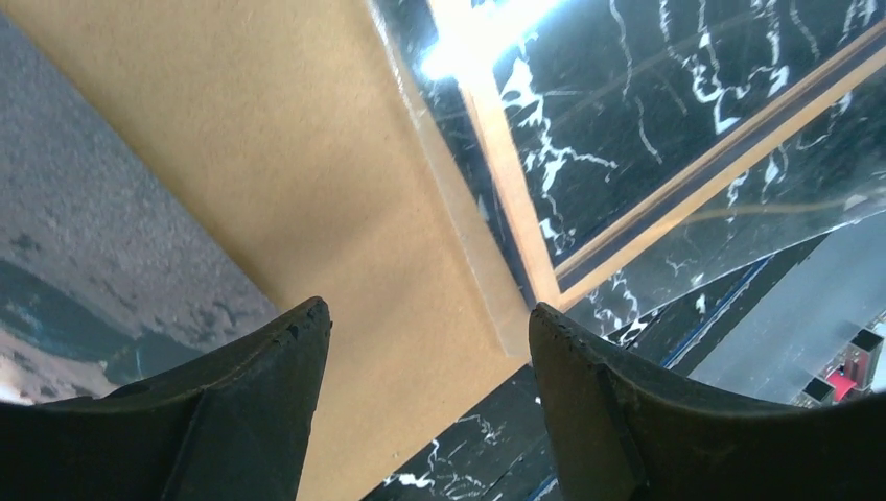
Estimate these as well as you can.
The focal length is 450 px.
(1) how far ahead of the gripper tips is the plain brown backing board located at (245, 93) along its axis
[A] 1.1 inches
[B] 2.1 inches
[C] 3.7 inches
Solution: B
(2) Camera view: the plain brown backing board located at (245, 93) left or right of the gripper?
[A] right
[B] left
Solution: B
